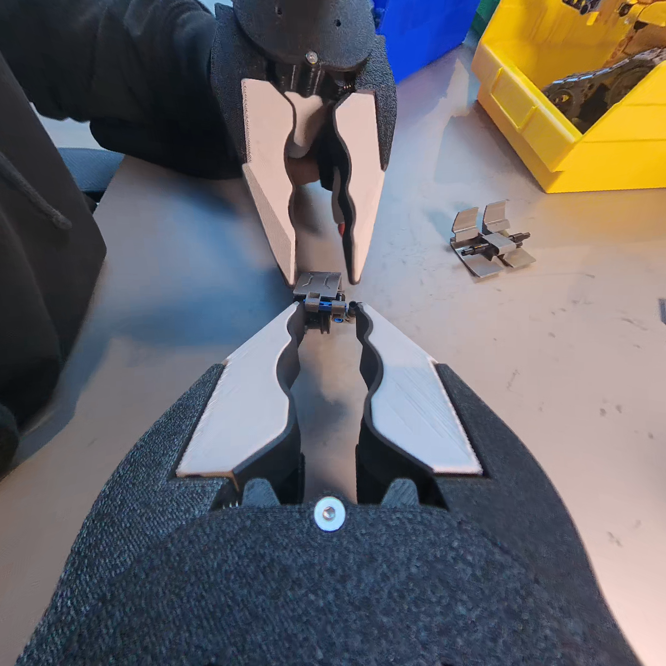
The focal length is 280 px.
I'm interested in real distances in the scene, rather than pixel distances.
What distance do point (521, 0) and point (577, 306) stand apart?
1.084 feet

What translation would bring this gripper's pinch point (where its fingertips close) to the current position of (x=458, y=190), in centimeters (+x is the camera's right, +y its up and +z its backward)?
(12.0, 12.3, -11.6)

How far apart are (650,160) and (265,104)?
0.34m

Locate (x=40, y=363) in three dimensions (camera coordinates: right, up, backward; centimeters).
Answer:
(-16.0, -1.7, -15.3)

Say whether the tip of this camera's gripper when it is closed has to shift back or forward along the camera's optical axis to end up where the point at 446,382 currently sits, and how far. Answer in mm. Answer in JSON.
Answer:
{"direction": "back", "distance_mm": 66}

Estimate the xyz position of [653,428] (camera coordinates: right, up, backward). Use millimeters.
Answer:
(194, -58, -169)

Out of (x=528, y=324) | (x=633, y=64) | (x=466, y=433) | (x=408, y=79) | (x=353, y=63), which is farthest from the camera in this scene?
(x=408, y=79)

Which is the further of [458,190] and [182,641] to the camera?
[458,190]

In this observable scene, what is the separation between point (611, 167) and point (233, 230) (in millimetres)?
338

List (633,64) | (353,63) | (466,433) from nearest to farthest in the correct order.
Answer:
1. (466,433)
2. (353,63)
3. (633,64)

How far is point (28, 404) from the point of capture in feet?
0.50

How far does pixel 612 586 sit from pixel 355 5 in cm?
31.5

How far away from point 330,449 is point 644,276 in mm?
287

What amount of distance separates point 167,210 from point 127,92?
11.0 cm

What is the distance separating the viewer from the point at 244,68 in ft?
0.45

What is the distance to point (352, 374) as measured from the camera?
0.18 metres

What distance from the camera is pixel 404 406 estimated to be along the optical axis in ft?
0.26

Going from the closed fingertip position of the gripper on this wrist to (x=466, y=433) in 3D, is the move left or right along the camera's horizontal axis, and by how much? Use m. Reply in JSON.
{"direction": "right", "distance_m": 0.034}

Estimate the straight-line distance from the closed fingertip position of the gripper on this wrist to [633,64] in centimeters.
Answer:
34.6

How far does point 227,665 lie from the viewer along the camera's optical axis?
3.7 centimetres

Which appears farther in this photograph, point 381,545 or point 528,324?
point 528,324

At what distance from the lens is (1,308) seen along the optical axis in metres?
0.14

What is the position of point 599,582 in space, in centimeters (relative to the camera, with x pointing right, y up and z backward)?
(12.7, -11.9, -13.3)

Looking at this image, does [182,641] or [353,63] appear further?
[353,63]

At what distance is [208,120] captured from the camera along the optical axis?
249mm

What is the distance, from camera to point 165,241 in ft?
0.72

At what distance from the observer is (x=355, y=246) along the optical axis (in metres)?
0.16
